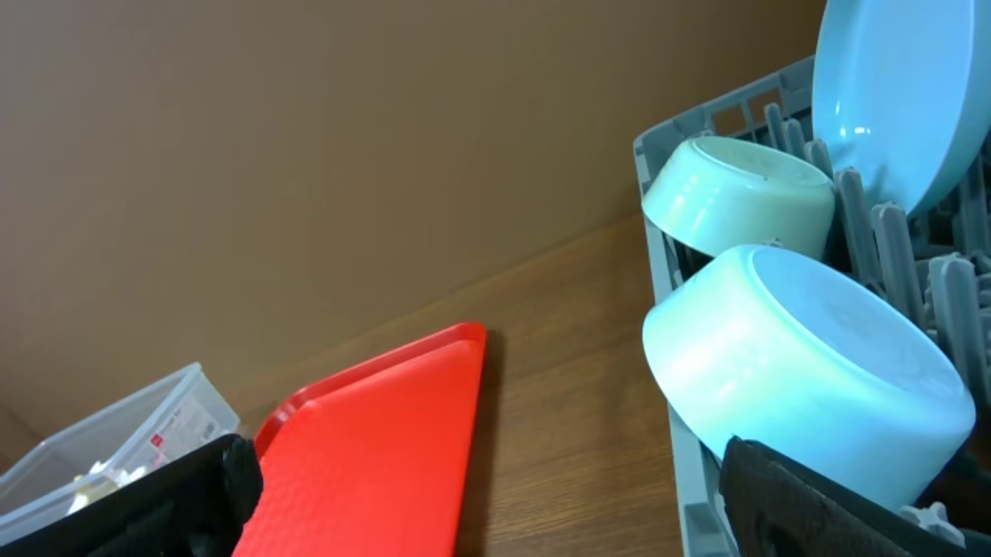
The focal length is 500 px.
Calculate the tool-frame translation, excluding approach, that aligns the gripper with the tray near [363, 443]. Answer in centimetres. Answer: left: 12.2 and down: 26.8
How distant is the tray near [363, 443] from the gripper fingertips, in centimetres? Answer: 41.5
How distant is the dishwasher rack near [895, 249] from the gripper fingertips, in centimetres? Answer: 25.2
